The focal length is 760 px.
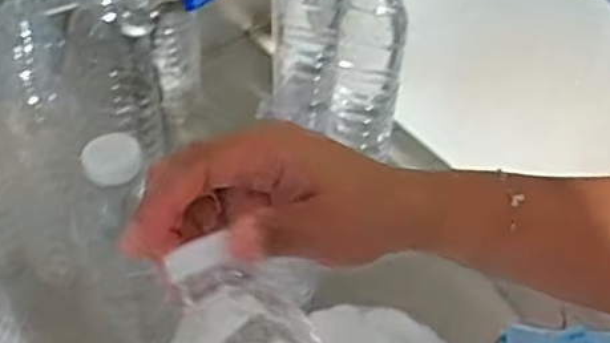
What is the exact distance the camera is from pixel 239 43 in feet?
2.863

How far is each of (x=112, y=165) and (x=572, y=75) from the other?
2.748 feet

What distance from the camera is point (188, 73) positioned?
79.8cm

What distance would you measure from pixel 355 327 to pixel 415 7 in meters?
0.655

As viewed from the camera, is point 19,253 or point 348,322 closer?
point 348,322

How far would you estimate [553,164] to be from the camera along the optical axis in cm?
118.8

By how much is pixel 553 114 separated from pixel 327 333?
749mm

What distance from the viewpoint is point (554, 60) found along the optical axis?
1.090m

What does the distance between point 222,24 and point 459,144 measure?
0.467 meters

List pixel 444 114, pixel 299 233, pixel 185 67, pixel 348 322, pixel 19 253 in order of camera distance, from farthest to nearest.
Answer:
pixel 444 114
pixel 185 67
pixel 19 253
pixel 348 322
pixel 299 233

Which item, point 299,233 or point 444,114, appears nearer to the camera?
point 299,233

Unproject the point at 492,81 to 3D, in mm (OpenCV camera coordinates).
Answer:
(288, -137, 1133)

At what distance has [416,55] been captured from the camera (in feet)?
3.692

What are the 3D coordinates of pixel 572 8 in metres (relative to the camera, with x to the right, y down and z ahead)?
(0.384, -0.234, 1.042)

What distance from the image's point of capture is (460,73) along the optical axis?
1.134 metres

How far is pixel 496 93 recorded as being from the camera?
1.144 meters

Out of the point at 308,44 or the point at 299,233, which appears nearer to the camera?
the point at 299,233

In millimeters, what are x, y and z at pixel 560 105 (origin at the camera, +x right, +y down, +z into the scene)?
(395, -101, 1133)

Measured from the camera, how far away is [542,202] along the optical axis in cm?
37.5

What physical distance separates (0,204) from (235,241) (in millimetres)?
379

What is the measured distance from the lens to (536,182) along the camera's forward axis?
14.99 inches

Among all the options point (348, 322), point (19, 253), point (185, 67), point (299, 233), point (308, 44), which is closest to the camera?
point (299, 233)

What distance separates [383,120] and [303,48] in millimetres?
100
